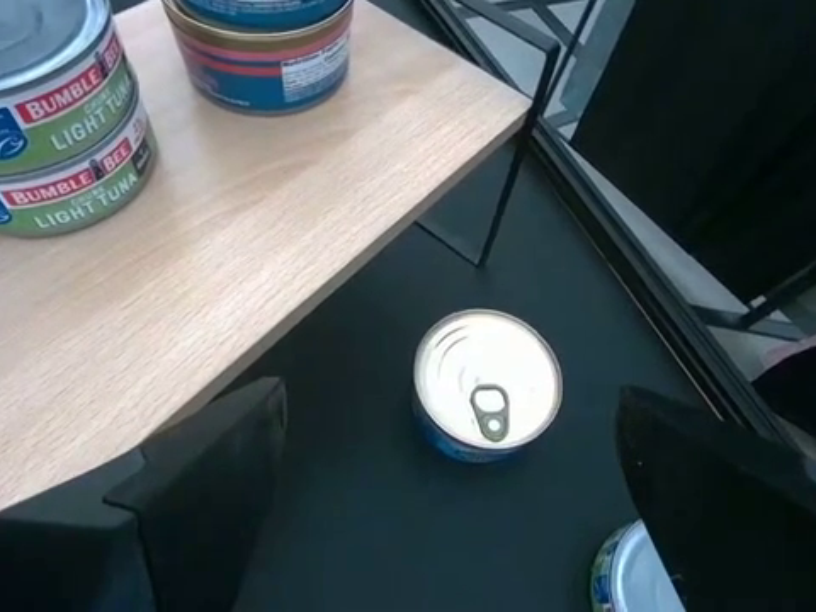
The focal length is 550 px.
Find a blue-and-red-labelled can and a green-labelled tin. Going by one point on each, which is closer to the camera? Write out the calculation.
Blue-and-red-labelled can: pixel (267, 73), depth ~ 23.3 cm
Green-labelled tin: pixel (48, 203), depth ~ 19.5 cm
Compare the depths: 19.5 < 23.3
Closer to the camera: green-labelled tin
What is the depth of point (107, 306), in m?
0.20
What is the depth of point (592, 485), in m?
0.33
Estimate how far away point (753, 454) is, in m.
0.07
